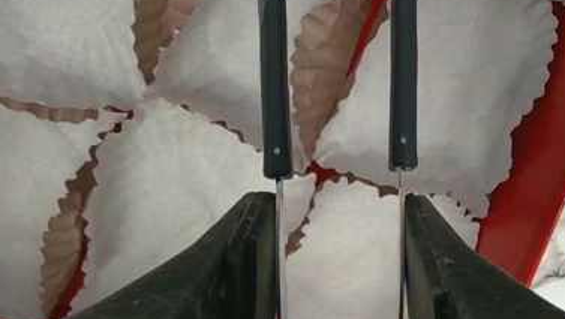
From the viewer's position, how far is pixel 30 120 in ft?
0.74

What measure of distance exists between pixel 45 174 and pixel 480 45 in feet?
0.51

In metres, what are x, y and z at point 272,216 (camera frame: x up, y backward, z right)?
(-0.011, -0.130, -0.002)

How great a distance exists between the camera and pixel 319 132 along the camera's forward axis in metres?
0.22

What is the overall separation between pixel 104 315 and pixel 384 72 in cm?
15.0

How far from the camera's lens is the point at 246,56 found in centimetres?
21.2

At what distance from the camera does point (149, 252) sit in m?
0.25

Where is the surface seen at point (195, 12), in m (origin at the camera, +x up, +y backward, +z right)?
(0.046, -0.204, -0.026)

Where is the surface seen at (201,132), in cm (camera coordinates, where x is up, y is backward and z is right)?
(1.0, -23.1, -2.7)

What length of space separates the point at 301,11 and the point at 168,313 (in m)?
0.14

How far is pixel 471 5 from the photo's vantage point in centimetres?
21.1

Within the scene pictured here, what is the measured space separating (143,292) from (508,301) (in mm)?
50

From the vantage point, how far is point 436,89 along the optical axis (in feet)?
0.71

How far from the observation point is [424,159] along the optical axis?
22.2 centimetres

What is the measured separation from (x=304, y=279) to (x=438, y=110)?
8.6 centimetres

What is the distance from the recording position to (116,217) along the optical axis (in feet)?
0.79

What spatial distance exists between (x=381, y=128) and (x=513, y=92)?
1.86 inches

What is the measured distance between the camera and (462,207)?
23.4cm
